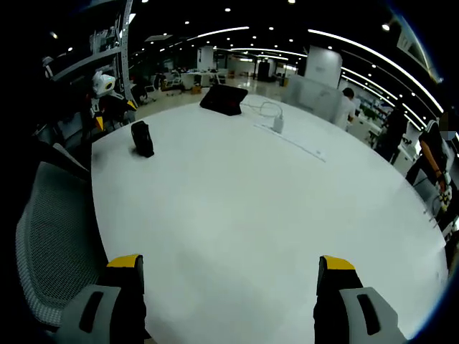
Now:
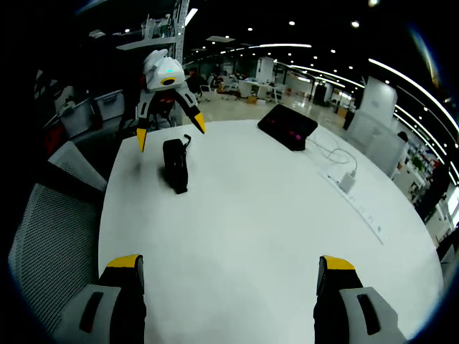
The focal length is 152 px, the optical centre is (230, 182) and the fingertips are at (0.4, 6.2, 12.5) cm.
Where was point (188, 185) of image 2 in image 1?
[153, 150]
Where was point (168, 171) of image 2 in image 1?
[138, 146]
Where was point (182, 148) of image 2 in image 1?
[146, 126]
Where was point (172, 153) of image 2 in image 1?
[139, 130]
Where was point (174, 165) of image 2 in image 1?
[143, 138]
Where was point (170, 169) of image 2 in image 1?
[139, 142]
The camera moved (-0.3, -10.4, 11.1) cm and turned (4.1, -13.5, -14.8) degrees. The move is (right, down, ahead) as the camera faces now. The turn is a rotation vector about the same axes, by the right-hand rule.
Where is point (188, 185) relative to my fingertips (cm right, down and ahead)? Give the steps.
In image 1: (153, 150)
Lens distortion: too large to triangulate
Estimated depth ≈ 31.5 cm
Right of the camera ≈ -9.1 cm
Down from the camera ≈ 0.6 cm
Offset = (right, down, depth) - fingertips = (-9.1, 0.6, 31.5) - (0.4, 6.2, 12.5) = (-9.5, -5.6, 19.0) cm
Would the fingertips close on that exact spot? no
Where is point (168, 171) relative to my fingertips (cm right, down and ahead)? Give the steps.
In image 1: (138, 146)
Lens distortion: too large to triangulate
Estimated depth ≈ 30.6 cm
Right of the camera ≈ -13.4 cm
Down from the camera ≈ -2.4 cm
Offset = (right, down, depth) - fingertips = (-13.4, -2.4, 30.6) - (0.4, 6.2, 12.5) = (-13.8, -8.6, 18.1) cm
Would the fingertips close on that exact spot? no
